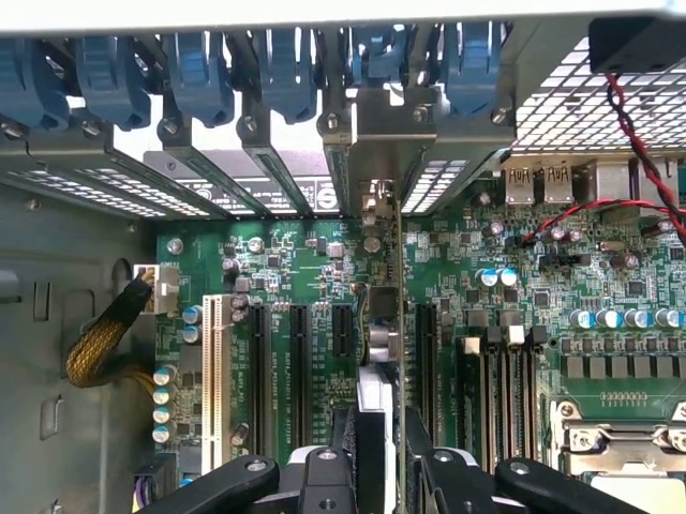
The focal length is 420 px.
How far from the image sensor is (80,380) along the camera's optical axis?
14.9 centimetres

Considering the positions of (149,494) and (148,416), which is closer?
(149,494)

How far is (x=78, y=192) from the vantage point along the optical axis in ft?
0.484

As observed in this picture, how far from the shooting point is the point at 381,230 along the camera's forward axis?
211 millimetres

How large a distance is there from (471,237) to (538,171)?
0.141 feet

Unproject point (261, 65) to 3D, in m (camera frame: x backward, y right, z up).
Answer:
(-0.091, -0.018, 0.043)

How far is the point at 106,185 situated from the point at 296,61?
8.9 cm

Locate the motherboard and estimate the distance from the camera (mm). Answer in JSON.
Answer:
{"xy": [312, 262], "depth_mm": 213}

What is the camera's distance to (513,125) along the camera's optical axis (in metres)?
0.103

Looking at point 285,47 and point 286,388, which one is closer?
point 285,47

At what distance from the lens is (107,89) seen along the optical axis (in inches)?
3.67

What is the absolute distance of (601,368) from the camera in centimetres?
19.9

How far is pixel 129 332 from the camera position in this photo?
198 millimetres

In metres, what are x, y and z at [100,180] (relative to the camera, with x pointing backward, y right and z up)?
(-0.134, -0.077, 0.026)

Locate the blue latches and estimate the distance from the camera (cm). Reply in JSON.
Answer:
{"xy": [205, 80], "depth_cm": 9.1}

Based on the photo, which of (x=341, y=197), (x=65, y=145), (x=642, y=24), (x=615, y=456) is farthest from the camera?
(x=615, y=456)

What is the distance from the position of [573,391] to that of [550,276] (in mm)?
57

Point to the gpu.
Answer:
[399, 354]

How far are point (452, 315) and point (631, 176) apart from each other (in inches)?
3.91

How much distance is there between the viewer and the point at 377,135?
102 millimetres
